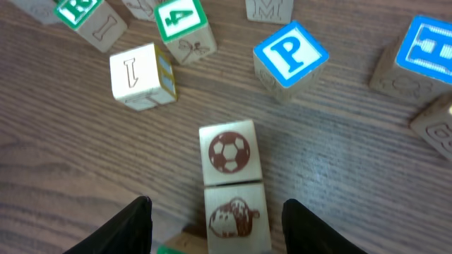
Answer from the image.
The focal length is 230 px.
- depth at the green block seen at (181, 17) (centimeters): 14.0
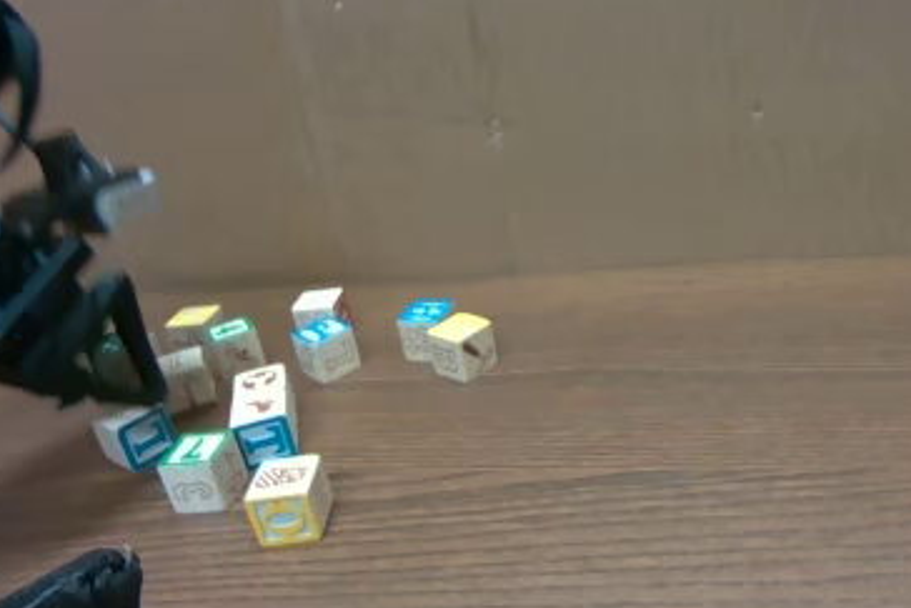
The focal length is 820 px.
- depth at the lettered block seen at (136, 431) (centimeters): 45.7
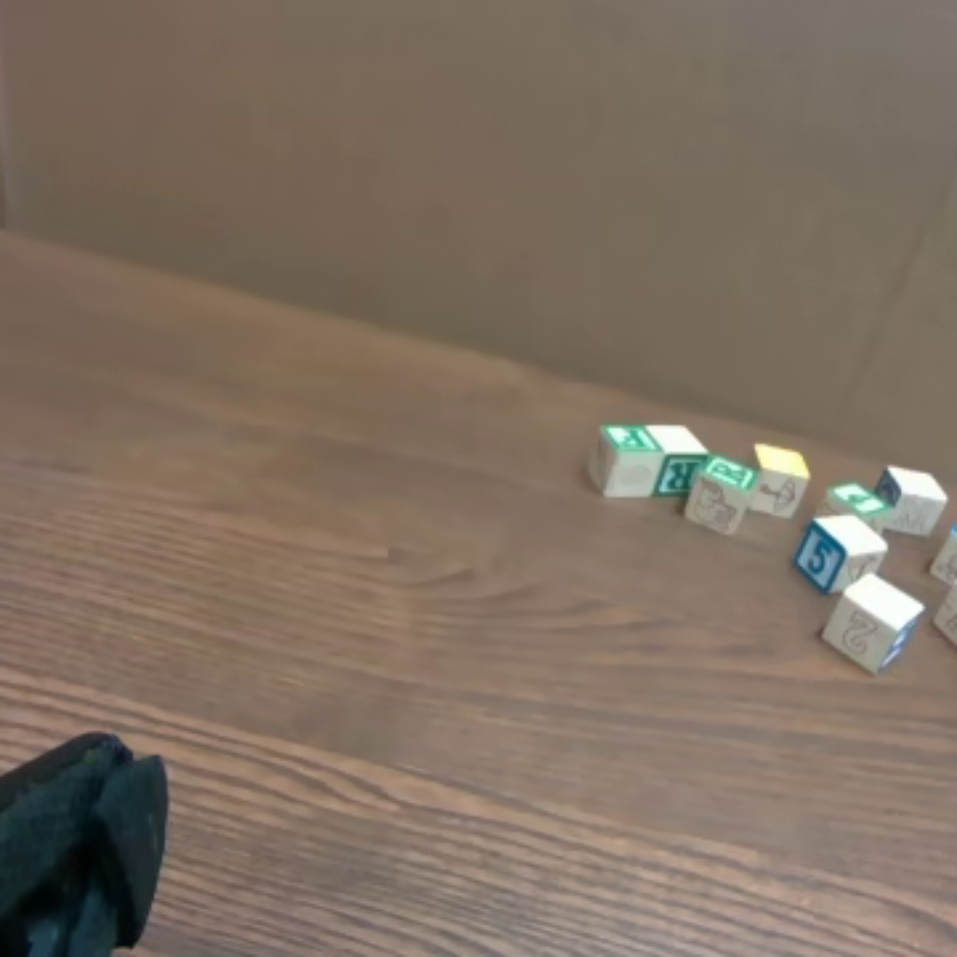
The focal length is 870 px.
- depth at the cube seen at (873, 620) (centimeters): 39.7
